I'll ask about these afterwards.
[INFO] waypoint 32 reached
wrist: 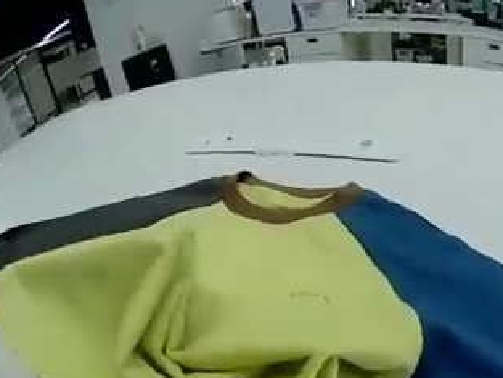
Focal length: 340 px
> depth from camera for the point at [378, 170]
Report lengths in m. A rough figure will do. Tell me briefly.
Estimated at 0.3m.
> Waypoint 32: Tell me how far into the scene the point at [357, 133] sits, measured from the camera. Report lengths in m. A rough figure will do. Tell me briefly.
Roughly 0.4m.
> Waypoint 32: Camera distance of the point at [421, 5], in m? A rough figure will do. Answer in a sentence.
I'd estimate 4.4m.
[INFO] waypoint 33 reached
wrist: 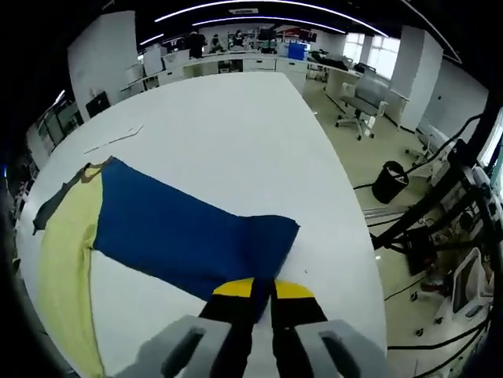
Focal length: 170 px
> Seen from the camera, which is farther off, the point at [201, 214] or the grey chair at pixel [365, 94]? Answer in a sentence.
The more distant is the grey chair at pixel [365, 94].
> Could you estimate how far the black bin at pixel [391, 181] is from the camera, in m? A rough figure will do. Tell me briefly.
Depth: 1.1m.
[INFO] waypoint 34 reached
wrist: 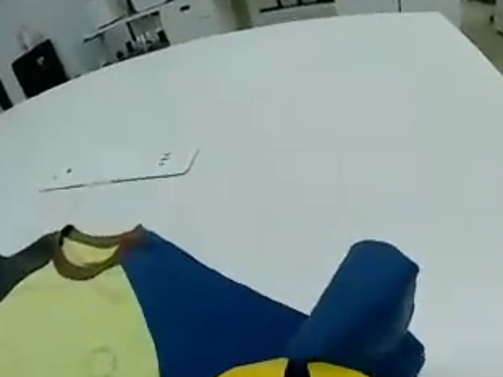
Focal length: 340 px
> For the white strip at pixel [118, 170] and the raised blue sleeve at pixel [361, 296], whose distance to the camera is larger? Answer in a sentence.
The white strip is the more distant one.
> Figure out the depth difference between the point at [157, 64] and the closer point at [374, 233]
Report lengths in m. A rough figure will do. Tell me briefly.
By about 0.6m.
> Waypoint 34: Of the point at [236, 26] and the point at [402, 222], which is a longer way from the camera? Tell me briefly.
The point at [236, 26].
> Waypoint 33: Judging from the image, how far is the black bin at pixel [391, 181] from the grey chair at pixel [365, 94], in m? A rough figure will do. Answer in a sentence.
My estimate is 1.5m.
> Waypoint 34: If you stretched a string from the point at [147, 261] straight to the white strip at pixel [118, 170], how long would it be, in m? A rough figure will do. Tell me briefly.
Roughly 0.2m.
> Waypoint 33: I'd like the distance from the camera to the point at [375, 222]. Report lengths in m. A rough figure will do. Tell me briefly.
1.1m or so.
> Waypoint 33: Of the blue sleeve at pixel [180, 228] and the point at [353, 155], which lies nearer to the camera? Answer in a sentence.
That would be the blue sleeve at pixel [180, 228].
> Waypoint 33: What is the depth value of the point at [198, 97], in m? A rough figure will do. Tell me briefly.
Looks like 0.4m.
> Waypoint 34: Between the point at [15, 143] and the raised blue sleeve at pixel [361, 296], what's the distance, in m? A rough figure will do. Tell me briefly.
~0.9m
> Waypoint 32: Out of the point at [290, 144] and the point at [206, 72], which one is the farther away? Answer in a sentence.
The point at [206, 72] is the more distant one.
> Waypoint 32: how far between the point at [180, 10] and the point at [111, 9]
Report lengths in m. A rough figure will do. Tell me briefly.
approx 0.7m
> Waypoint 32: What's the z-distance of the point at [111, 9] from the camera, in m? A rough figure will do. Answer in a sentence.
It's about 2.6m away.
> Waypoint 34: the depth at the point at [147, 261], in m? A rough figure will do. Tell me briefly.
Approximately 0.3m.
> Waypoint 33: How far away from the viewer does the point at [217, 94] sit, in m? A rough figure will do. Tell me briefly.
Approximately 0.4m.
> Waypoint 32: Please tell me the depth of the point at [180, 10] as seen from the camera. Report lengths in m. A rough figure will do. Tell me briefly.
Looks like 2.7m.
